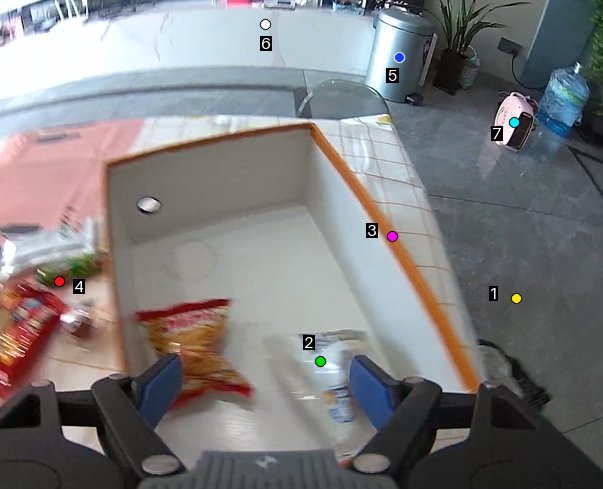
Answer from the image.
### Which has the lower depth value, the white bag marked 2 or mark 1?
The white bag marked 2.

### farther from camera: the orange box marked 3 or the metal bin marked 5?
The metal bin.

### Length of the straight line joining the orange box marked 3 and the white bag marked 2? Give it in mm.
107 millimetres.

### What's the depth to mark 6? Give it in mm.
1414 millimetres.

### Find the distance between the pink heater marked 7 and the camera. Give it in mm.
1322 millimetres.

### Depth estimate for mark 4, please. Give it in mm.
323 millimetres.

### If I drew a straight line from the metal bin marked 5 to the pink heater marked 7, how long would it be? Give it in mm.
574 millimetres.

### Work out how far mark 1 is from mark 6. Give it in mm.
1476 millimetres.

